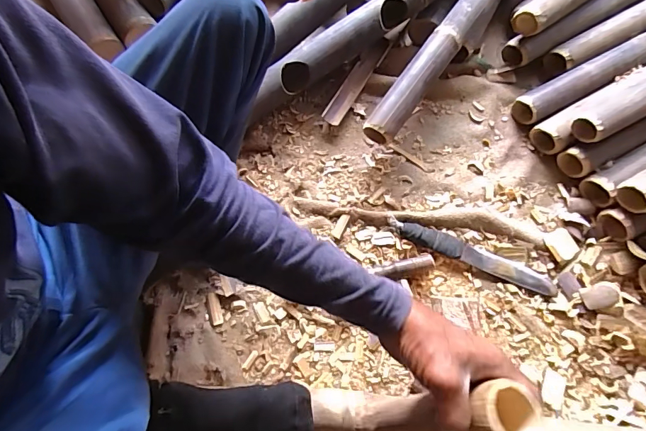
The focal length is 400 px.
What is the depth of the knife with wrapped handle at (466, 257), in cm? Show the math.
Endpoints: (389, 221), (557, 291)
Actual size ≈ 30.2 cm
Size in the image = √((557 − 389)² + (291 − 221)²) = 182 px
Depth = focal length × actual size ÷ size in the image = 400 × 30.2 ÷ 182 = 66.4 cm
